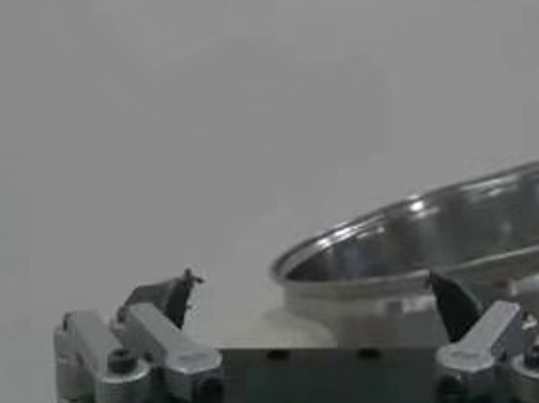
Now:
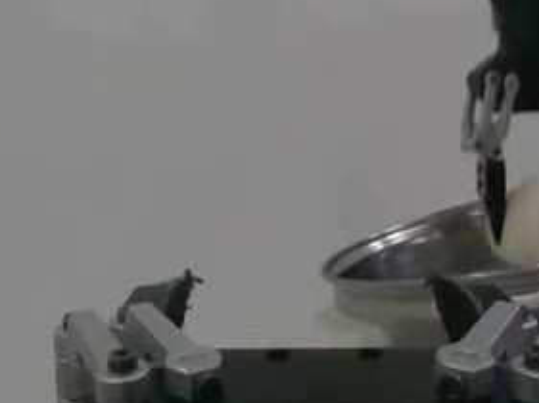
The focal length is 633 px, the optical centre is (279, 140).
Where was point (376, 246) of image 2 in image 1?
[324, 243]
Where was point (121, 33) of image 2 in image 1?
[63, 36]
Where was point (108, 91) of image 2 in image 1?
[51, 95]
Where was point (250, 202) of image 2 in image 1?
[199, 202]
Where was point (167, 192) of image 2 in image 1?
[115, 196]
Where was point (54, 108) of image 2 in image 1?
out of view
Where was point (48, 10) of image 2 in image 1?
out of view
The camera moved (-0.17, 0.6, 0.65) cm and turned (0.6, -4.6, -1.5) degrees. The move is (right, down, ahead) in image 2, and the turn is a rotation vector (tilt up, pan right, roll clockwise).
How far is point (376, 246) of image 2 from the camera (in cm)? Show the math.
In image 1: (324, 243)
Lens distortion: small
With the camera's turn undone = (324, 243) rotated by (-0.6, 4.6, 1.5) degrees = (373, 253)
Parallax in y = 253 − 246 = 7 px, too small to triangulate
Depth by eye ≈ 44.1 cm
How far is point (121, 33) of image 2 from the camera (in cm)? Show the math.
In image 1: (63, 36)
Lens distortion: small
With the camera's turn undone = (63, 36) rotated by (-0.6, 4.6, 1.5) degrees = (121, 40)
Parallax in y = 40 − 33 = 7 px, too small to triangulate
Depth by eye ≈ 59.3 cm
